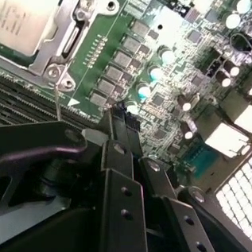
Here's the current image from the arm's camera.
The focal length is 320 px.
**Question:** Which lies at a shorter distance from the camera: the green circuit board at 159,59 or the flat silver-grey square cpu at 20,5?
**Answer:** The flat silver-grey square cpu.

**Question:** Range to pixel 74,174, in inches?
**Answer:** 4.3 inches.

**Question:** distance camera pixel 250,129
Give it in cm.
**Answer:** 20.2 centimetres.

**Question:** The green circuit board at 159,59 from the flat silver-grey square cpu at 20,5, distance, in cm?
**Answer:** 9.0 centimetres.

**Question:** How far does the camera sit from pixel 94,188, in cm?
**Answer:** 10.0 centimetres.

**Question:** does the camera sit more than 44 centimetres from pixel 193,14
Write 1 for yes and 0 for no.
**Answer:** 0

